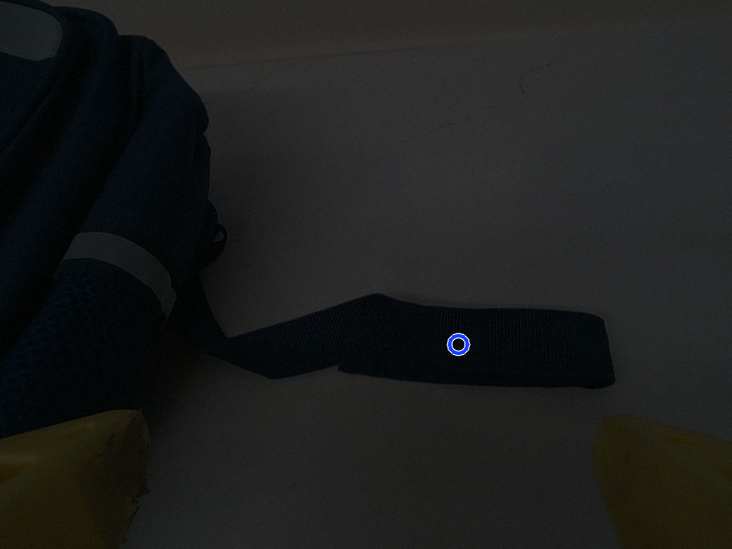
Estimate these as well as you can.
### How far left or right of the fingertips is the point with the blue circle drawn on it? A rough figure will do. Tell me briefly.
Estimate: 3 cm right.

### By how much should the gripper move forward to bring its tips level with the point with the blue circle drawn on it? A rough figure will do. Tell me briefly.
7 cm in the pointing direction.

